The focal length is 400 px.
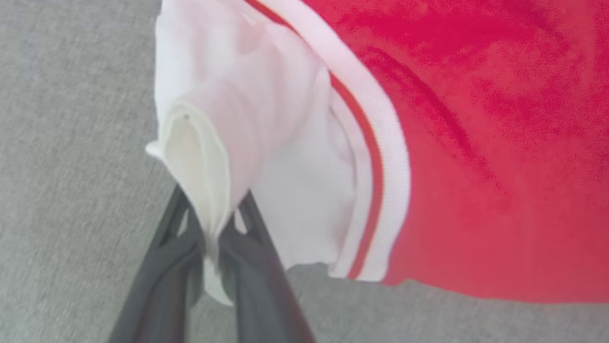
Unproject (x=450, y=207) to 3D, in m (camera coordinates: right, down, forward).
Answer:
(0.050, 0.012, 0.152)

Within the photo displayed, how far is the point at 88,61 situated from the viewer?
0.173m

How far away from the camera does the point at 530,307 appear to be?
165 millimetres

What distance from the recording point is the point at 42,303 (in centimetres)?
17.3

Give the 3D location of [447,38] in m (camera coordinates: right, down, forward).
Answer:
(0.051, -0.049, 0.154)

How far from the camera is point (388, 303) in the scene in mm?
164

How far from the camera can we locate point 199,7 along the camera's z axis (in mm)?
144

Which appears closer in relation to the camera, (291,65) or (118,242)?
(291,65)

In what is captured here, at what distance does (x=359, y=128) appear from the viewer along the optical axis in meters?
0.147

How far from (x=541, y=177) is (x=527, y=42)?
47 millimetres

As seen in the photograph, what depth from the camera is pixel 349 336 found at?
164 mm

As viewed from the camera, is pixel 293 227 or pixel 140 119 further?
pixel 140 119

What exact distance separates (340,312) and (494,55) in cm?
11.1

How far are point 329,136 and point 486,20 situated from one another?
0.071 metres

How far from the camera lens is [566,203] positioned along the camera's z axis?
153mm

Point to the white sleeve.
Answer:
(241, 91)

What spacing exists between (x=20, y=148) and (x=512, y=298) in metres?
0.224
